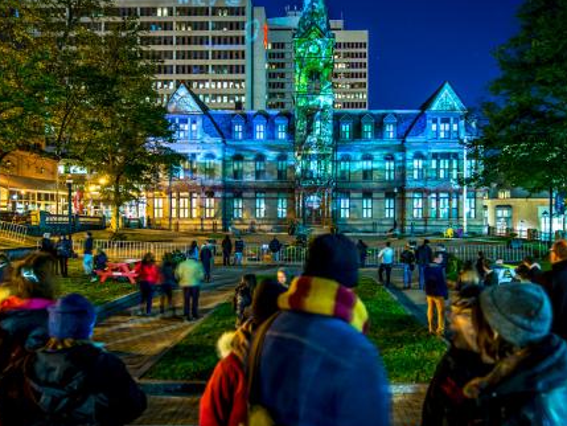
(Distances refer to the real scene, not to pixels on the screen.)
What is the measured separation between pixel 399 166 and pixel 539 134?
96.6 ft

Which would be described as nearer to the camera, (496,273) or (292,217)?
(496,273)

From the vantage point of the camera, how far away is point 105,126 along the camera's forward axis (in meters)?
26.4

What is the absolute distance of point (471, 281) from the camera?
24.7 ft

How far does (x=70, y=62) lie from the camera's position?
83.3 ft

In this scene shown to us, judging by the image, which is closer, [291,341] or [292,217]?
[291,341]

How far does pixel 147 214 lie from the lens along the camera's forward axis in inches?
2072

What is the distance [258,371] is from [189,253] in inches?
767

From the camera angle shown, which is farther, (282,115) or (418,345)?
(282,115)

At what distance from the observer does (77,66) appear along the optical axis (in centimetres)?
2509

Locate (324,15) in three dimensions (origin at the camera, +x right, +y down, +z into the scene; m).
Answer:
(4.18, -19.77, 48.11)

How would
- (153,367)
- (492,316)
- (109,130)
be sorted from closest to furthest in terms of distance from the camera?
1. (492,316)
2. (153,367)
3. (109,130)

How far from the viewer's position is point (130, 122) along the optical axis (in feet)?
98.6

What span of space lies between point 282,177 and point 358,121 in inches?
408

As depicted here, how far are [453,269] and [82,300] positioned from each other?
1801 centimetres

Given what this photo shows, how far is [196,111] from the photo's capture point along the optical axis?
167ft

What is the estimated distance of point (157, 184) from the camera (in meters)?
50.5

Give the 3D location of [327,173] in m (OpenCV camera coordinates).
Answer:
(4.53, -3.98, 48.84)

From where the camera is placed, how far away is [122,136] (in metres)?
31.7

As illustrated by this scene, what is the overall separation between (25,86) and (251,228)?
31259mm

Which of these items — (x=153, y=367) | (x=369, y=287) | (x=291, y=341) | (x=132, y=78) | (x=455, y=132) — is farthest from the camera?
(x=455, y=132)

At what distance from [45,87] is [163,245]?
1232cm

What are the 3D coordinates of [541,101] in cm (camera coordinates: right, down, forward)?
(1176, -509, 2124)
